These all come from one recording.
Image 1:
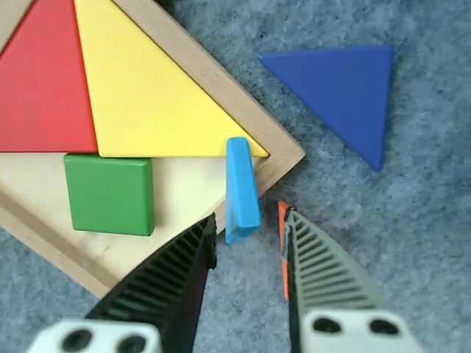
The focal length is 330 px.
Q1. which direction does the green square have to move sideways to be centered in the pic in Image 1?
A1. right

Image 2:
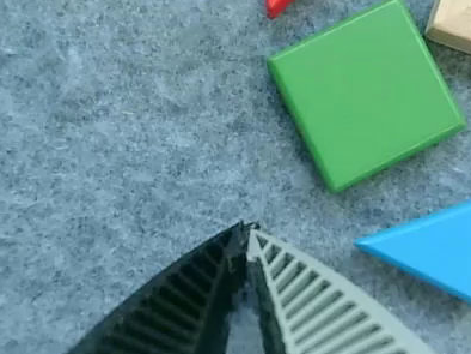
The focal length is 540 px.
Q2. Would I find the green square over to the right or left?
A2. right

